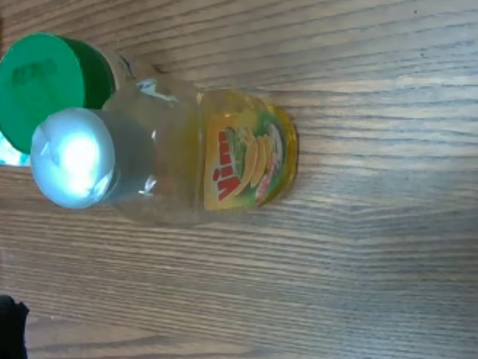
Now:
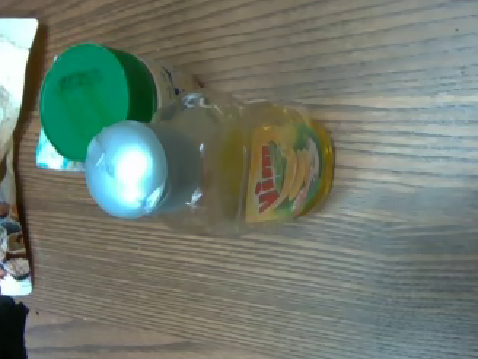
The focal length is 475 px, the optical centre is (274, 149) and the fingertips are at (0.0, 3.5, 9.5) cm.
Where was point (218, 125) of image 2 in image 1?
[171, 112]
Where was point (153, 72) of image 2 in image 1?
[111, 62]
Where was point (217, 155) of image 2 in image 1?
[172, 142]
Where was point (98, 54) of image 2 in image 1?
[51, 44]
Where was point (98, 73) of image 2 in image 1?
[51, 64]
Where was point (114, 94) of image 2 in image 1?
[69, 85]
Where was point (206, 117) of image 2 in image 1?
[158, 103]
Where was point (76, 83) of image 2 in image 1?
[29, 75]
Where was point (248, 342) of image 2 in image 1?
[218, 332]
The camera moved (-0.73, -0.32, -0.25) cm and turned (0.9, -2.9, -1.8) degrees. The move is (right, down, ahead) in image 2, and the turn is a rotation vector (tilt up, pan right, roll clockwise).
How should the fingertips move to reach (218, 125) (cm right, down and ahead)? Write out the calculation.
Match in image 1: (171, 112)
Lens distortion: small
Without the rotation = (171, 112) rotated by (-0.9, 2.9, 1.8) degrees = (197, 117)
Shift in x = 197 − 218 = -21 px
Pixels from centre = 197 − 274 = -77 px
Depth = (focal length × move right − pixels from centre × move ahead) ÷ shift = (475 × (-0.73) − (-77) × (-0.25)) ÷ (-21) = (-346.75 − 19.25) ÷ (-21) = -366 ÷ (-21) = 17.4 cm
Right of the camera = (x − centre x) × depth ÷ focal length = (218 − 274) × 17.4 ÷ 475 = -2.1 cm
Down from the camera = (y − centre y) × depth ÷ focal length = (125 − 149) × 17.4 ÷ 475 = -0.9 cm
From the fingertips = (right, down, depth) − fingertips = (-2.1, -0.9, 17.4) − (0.0, 3.5, 9.5) = (-2.1, -4.4, 7.9) cm
Is that point where the fingertips would close? no
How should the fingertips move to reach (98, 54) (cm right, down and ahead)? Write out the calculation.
Match in image 1: (51, 44)
Lens distortion: small, but the shift is too small to rely on once the turn is undone
Depth by eye ≈ 25.3 cm
Right of the camera = (x − centre x) × depth ÷ focal length = (98 − 274) × 25.3 ÷ 475 = -9.4 cm
Down from the camera = (y − centre y) × depth ÷ focal length = (54 − 149) × 25.3 ÷ 475 = -5.1 cm
From the fingertips = (right, down, depth) − fingertips = (-9.4, -5.1, 25.3) − (0.0, 3.5, 9.5) = (-9.4, -8.6, 15.8) cm
Is that point where the fingertips would close? no
